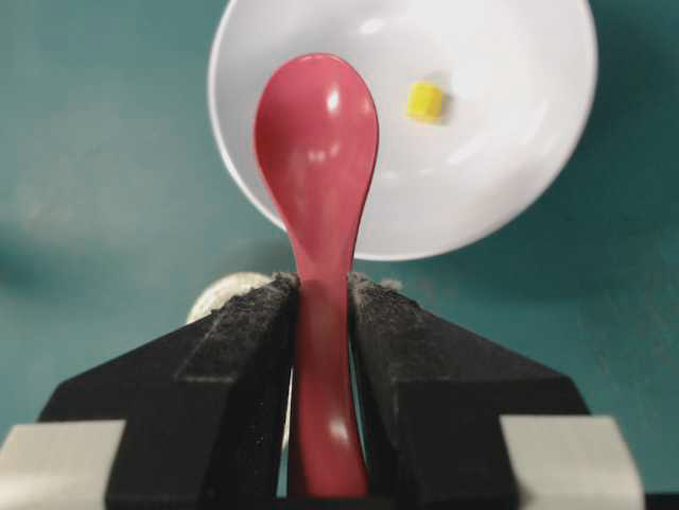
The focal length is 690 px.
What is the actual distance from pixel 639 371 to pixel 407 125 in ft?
0.483

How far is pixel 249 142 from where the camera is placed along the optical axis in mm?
290

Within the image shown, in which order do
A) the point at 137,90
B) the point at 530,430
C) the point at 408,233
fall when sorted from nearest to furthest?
the point at 530,430
the point at 408,233
the point at 137,90

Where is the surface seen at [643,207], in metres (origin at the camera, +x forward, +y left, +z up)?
(0.301, -0.135, 0.025)

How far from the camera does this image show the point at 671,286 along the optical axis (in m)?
0.295

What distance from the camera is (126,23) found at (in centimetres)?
37.7

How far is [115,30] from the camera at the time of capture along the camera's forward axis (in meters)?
0.379

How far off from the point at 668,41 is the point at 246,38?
0.188 m

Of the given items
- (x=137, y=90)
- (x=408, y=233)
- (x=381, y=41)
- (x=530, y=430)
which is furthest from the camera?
(x=137, y=90)

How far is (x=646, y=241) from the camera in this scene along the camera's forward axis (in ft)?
0.982

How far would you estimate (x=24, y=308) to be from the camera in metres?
0.372

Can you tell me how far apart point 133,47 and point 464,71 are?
0.182 metres

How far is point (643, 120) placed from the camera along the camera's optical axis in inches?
12.06

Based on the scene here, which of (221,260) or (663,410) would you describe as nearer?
(663,410)

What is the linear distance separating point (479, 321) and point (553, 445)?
24.2cm

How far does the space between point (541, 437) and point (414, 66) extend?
0.268 metres

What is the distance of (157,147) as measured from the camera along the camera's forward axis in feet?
1.192

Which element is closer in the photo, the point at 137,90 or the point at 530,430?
the point at 530,430

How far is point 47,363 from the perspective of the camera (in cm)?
36.5

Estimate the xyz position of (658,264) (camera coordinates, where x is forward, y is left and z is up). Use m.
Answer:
(0.297, -0.139, 0.000)

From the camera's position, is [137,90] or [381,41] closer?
[381,41]

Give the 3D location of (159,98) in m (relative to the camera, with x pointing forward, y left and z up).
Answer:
(0.366, 0.093, 0.089)

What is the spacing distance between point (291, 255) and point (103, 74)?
14.9 cm
